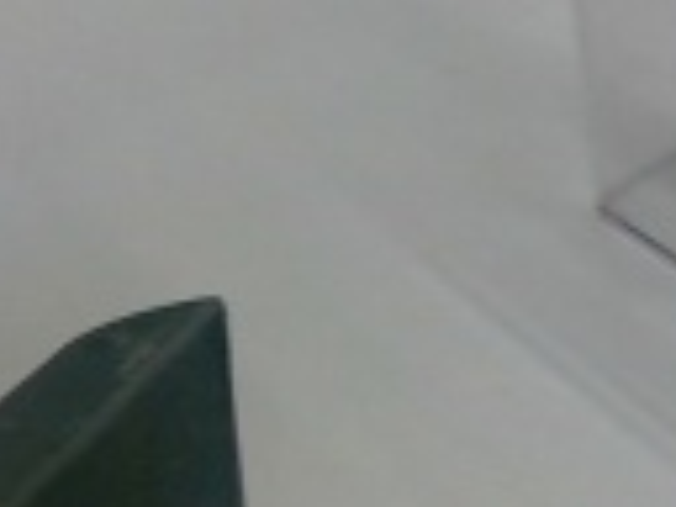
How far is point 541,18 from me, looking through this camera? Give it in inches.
14.6 in.
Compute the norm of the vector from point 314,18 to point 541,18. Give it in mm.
78 mm.
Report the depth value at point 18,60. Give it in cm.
41.6 cm.
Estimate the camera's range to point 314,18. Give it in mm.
400 mm.
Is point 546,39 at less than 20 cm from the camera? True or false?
False.
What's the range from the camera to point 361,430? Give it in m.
0.251 m.
